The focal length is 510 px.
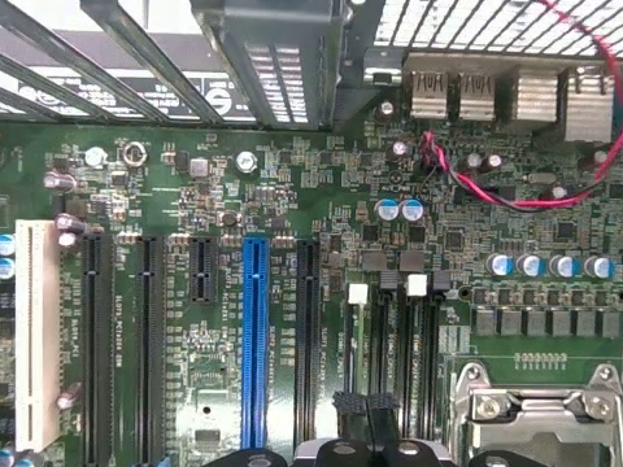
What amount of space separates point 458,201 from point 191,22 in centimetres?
13.0

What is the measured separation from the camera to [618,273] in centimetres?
20.2

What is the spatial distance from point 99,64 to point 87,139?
7.8 cm

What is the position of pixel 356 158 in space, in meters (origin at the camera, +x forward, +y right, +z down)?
(0.204, 0.018, -0.030)

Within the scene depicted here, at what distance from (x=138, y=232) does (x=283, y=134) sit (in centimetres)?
6.9

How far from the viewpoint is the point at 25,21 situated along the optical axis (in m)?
0.109

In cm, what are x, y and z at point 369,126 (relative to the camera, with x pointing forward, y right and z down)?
(20.3, 2.3, -4.2)

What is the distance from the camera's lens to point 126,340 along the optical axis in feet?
0.671

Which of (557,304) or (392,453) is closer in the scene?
(392,453)

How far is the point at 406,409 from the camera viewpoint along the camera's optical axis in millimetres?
201

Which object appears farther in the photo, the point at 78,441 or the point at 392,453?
the point at 78,441

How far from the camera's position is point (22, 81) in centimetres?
15.2

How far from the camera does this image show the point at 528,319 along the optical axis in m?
0.196

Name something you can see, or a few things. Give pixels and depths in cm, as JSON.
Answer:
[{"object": "processor socket", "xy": [539, 406], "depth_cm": 19.6}, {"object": "green main board", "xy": [319, 192], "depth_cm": 20.4}]

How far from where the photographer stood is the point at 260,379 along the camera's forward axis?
0.196m

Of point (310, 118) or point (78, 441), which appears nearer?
point (310, 118)

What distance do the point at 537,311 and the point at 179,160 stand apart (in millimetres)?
153

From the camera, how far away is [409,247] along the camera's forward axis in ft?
0.667
